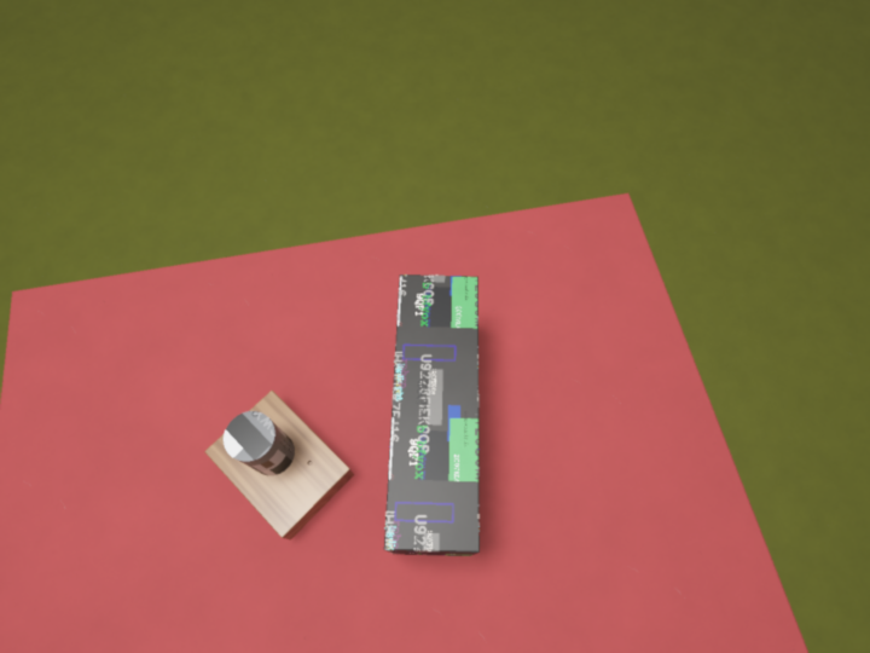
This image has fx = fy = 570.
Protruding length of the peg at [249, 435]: 2.5 in
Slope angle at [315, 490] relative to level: 1°
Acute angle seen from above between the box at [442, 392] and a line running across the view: 89°
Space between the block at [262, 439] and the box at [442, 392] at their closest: 1.4 in
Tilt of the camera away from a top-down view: 23°
